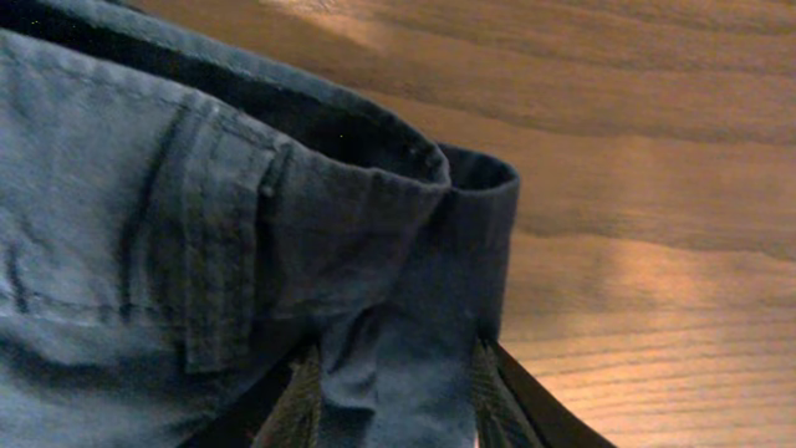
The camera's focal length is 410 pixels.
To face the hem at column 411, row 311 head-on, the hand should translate 0.4 cm to the right and 1.0 cm up.
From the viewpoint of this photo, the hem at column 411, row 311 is 9.8 cm away.
